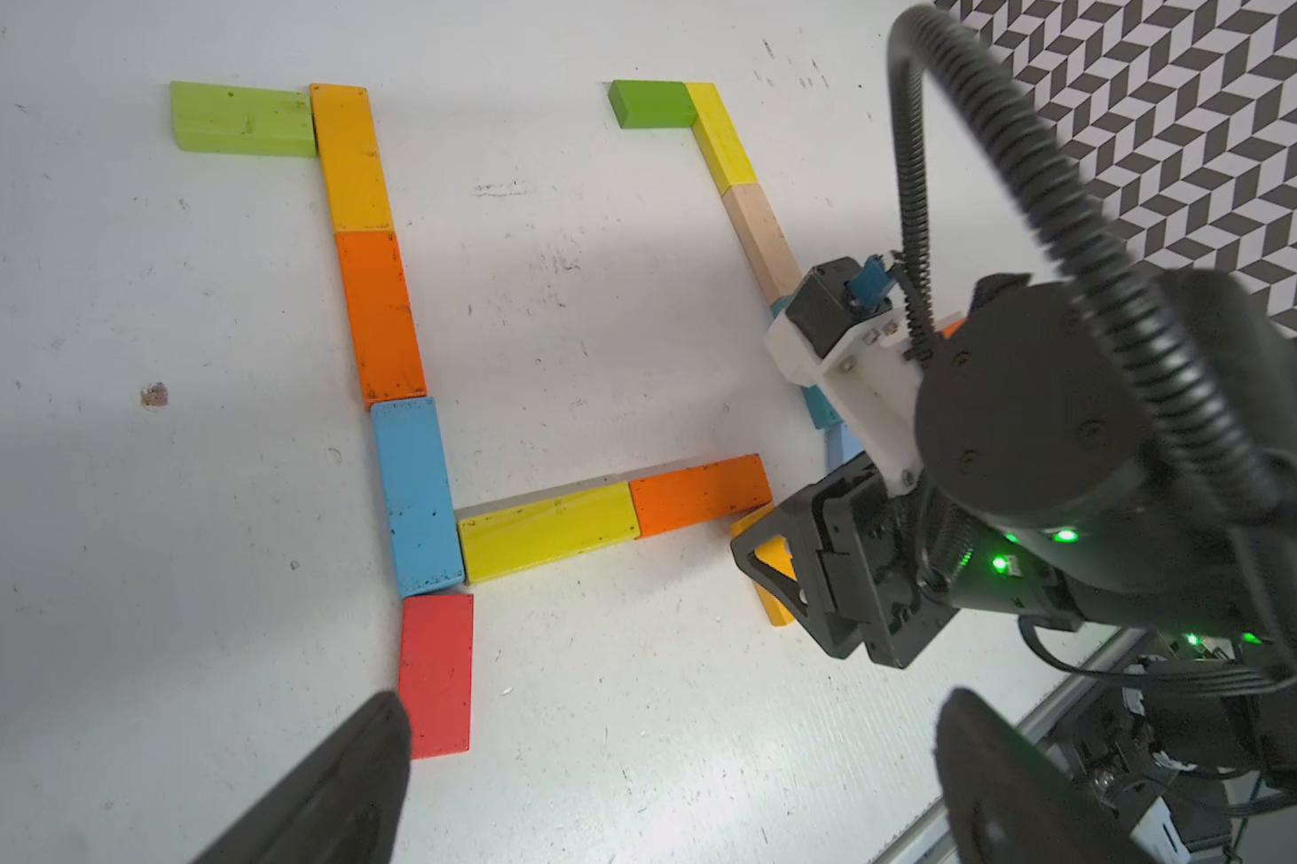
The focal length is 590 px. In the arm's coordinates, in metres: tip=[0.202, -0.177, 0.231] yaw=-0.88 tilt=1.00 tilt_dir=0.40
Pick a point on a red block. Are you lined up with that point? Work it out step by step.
Red block: at (437, 672)
Spot straight below the gripper: (456, 694)
Gap right in the picture ≈ -0.009 m
Gap up in the picture ≈ 0.008 m
Picture right, in the arm's axes = (cos(yaw), sin(yaw)) = (cos(-0.88), sin(-0.88)) = (0.637, -0.771)
Picture up, in the arm's axes = (-sin(yaw), cos(yaw)) = (0.771, 0.637)
Move = gap right * picture right + gap up * picture up = -0.009 * (0.637, -0.771) + 0.008 * (0.771, 0.637) = (0.000, 0.012) m
New position = tip + move = (0.202, -0.177) + (0.000, 0.012) = (0.202, -0.165) m
Distance to move = sqrt(0.000^2 + 0.012^2) = 0.012 m
Lined up (within 0.02 m)? 0.012 < 0.02, so yes
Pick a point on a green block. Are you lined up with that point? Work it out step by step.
Green block: at (244, 118)
Spot straight below the gripper: (456, 694)
Gap right in the picture ≈ -0.143 m
Gap up in the picture ≈ 0.253 m
Picture right, in the arm's axes = (cos(yaw), sin(yaw)) = (cos(-0.88), sin(-0.88)) = (0.637, -0.771)
Picture up, in the arm's axes = (-sin(yaw), cos(yaw)) = (0.771, 0.637)
Move = gap right * picture right + gap up * picture up = -0.143 * (0.637, -0.771) + 0.253 * (0.771, 0.637) = (0.104, 0.271) m
New position = tip + move = (0.202, -0.177) + (0.104, 0.271) = (0.306, 0.094) m
Distance to move = sqrt(0.104^2 + 0.271^2) = 0.290 m
Lined up (within 0.02 m)? 0.290 >= 0.02, so no
